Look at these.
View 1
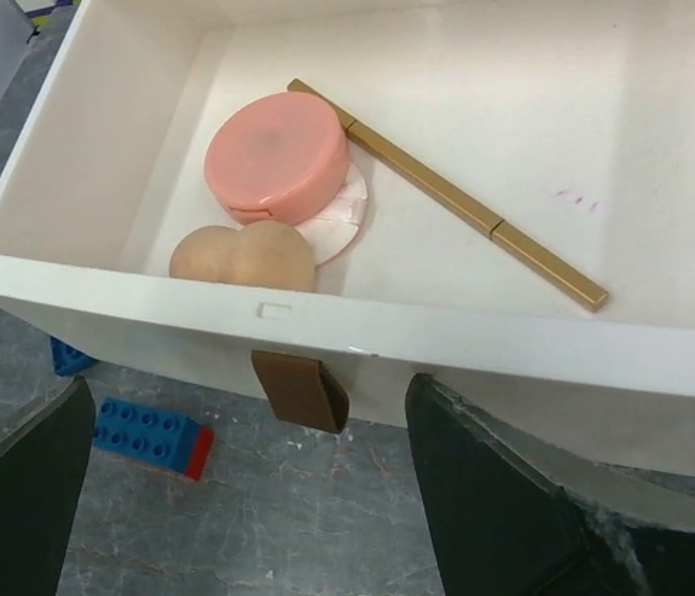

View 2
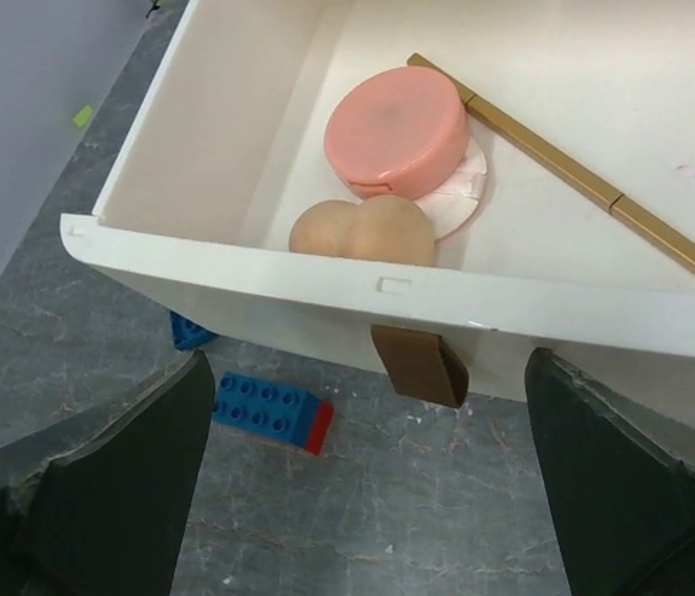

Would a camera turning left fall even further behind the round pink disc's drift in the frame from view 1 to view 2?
yes

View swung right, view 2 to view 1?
yes

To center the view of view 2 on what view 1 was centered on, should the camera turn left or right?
right

